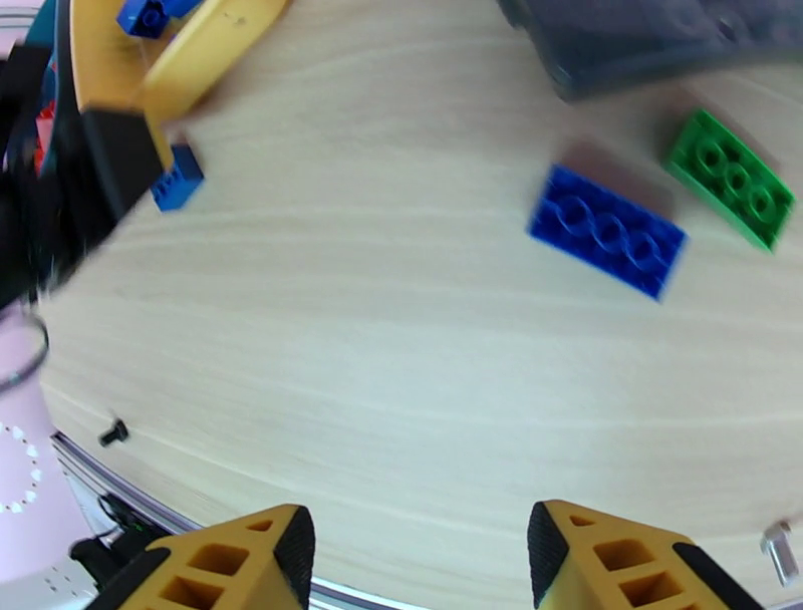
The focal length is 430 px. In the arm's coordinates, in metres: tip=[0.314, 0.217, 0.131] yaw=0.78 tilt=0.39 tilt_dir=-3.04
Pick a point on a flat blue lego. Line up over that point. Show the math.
Flat blue lego: pixel (608, 231)
Where the gripper would land: (496, 358)
Gap right in the picture ≈ 0.048 m
Gap up in the picture ≈ 0.065 m
Picture right, in the arm's axes = (cos(yaw), sin(yaw)) = (cos(0.78), sin(0.78)) = (0.711, 0.703)
Picture up, in the arm's axes = (-sin(yaw), cos(yaw)) = (-0.703, 0.711)
Move = gap right * picture right + gap up * picture up = 0.048 * (0.711, 0.703) + 0.065 * (-0.703, 0.711) = (-0.012, 0.080) m
Goal = tip + move = (0.314, 0.217) + (-0.012, 0.080) = (0.302, 0.297) m
Length of the move = sqrt((-0.012)^2 + 0.080^2) = 0.081 m
Lined up already (within 0.02 m)? 0.081 >= 0.02, so no
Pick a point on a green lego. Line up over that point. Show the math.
Green lego: pixel (728, 179)
Where the gripper would land: (496, 358)
Gap right in the picture ≈ 0.106 m
Gap up in the picture ≈ 0.092 m
Picture right, in the arm's axes = (cos(yaw), sin(yaw)) = (cos(0.78), sin(0.78)) = (0.711, 0.703)
Picture up, in the arm's axes = (-sin(yaw), cos(yaw)) = (-0.703, 0.711)
Move = gap right * picture right + gap up * picture up = 0.106 * (0.711, 0.703) + 0.092 * (-0.703, 0.711) = (0.011, 0.140) m
Goal = tip + move = (0.314, 0.217) + (0.011, 0.140) = (0.325, 0.357) m
Length of the move = sqrt(0.011^2 + 0.140^2) = 0.140 m
Lined up already (within 0.02 m)? 0.140 >= 0.02, so no
